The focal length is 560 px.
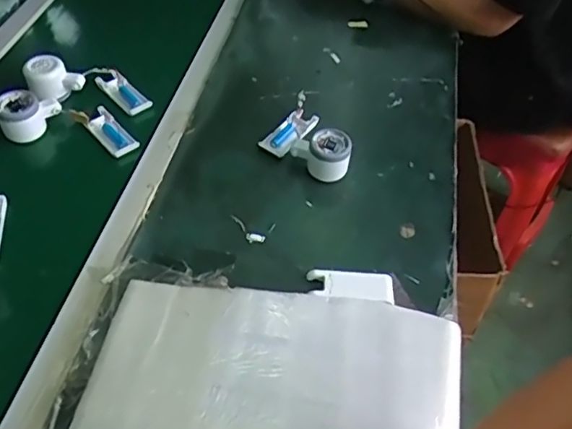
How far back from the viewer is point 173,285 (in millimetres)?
649

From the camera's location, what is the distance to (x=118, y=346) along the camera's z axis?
59.8cm

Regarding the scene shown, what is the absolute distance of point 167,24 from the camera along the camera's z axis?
1.572 m

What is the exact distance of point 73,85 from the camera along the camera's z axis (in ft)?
2.747

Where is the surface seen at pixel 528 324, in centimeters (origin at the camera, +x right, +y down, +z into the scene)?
(66.8, 30.4, 153.4)

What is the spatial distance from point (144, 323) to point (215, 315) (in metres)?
0.078

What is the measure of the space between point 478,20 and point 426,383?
0.735 m

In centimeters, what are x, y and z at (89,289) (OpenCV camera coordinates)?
(-22.5, 8.6, 63.7)

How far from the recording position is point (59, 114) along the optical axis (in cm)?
80.3

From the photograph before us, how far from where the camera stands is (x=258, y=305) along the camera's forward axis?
635 millimetres

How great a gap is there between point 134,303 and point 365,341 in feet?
0.863

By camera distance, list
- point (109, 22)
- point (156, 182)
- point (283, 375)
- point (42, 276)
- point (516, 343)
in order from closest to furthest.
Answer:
point (283, 375)
point (42, 276)
point (156, 182)
point (516, 343)
point (109, 22)

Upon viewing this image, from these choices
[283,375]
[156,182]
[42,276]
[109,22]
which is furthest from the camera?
[109,22]

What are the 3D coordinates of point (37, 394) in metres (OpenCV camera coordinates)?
(-0.251, 0.183, 0.563)

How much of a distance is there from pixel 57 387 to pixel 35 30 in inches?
56.24

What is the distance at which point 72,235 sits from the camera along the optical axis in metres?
0.713

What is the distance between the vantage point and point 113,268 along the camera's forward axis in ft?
2.162

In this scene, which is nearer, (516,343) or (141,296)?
(141,296)

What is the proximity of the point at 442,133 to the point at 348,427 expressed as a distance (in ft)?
1.514

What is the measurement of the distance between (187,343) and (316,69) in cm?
55.1

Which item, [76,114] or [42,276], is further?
[76,114]

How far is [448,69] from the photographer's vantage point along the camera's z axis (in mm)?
890

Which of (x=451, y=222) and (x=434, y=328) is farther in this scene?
(x=451, y=222)
